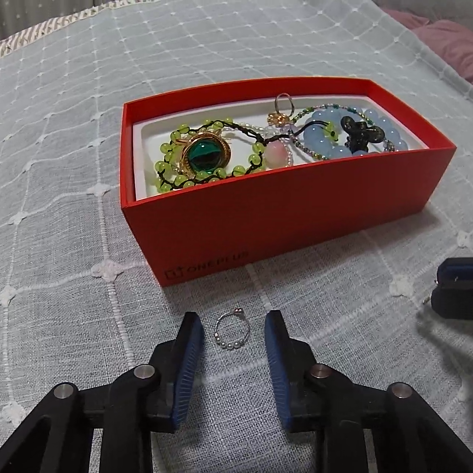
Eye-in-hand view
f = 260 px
**Would a robot that believes the black charm is further left than the green stone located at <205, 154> in this view be mistaken? Answer in JSON.**
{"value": "yes"}

**If I want to set a napkin beside the black charm on the side away from the green stone, which side of the black charm is that in the image, right or left? Answer in JSON.**
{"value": "right"}

**Is it true that the part of the grey cloth located at <52, 295> is anywhere but the right half of the image? Answer in JSON.**
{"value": "yes"}

